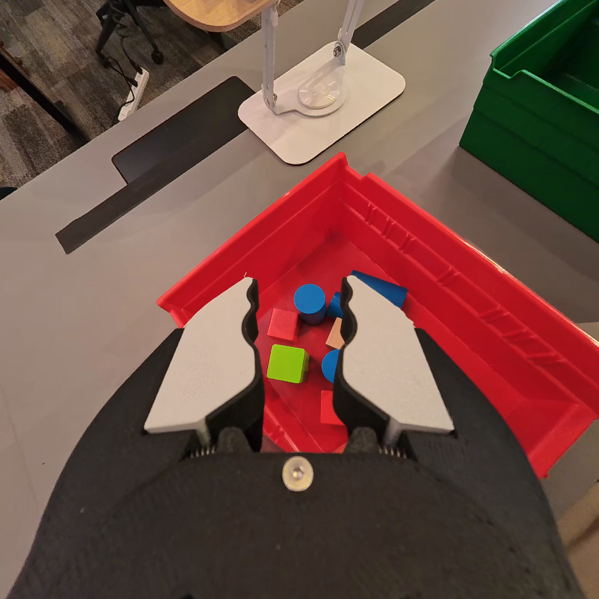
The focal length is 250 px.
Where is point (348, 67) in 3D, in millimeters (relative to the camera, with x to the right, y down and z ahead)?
(78, -369, 399)

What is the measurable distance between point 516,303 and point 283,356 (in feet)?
0.607

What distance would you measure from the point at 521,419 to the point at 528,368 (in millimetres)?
50

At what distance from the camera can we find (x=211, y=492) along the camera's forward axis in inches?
1.82

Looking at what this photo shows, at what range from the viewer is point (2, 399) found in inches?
12.35

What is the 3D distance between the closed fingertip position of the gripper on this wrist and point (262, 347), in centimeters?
16.6

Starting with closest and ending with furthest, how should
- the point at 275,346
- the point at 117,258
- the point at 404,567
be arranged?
the point at 404,567 → the point at 275,346 → the point at 117,258

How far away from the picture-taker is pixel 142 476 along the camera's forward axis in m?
0.052

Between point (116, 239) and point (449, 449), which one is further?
point (116, 239)

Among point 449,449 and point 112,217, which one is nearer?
point 449,449

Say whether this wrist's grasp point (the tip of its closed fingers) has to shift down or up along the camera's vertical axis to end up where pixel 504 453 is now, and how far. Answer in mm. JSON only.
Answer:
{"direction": "down", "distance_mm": 44}

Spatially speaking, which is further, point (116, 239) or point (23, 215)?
point (23, 215)

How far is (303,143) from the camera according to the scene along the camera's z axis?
36.7 centimetres

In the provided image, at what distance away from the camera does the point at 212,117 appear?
0.410 meters

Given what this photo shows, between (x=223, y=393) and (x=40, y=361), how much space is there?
0.406 metres

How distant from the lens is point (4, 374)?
323mm

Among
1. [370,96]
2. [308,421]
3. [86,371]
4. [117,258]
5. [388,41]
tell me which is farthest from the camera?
[388,41]

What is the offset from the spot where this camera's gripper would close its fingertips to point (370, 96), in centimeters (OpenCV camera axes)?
(10.6, -29.4, 23.4)

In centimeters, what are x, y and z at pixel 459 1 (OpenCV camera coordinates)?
(26.5, -49.3, 41.6)

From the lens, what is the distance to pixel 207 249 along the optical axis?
33.9cm

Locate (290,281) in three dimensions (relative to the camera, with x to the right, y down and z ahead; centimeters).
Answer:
(-1.1, -2.2, 30.7)

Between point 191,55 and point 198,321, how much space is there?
7.285 ft

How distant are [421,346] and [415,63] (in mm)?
507

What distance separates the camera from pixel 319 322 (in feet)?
0.896

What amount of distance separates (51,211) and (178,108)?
0.264m

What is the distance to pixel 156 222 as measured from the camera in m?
0.363

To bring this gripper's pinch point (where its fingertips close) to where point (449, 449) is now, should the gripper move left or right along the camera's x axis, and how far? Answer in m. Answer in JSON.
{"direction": "right", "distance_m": 0.033}
